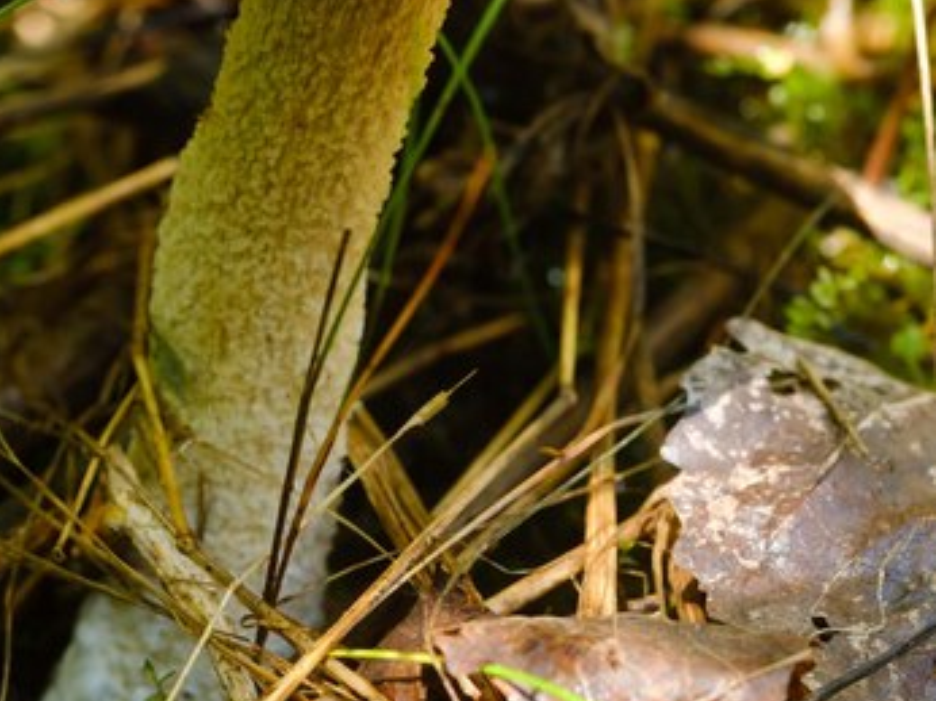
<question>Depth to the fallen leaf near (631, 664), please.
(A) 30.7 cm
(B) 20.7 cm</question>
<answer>(B) 20.7 cm</answer>
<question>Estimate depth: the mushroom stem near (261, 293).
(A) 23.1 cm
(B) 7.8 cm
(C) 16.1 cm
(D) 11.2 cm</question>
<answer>(A) 23.1 cm</answer>
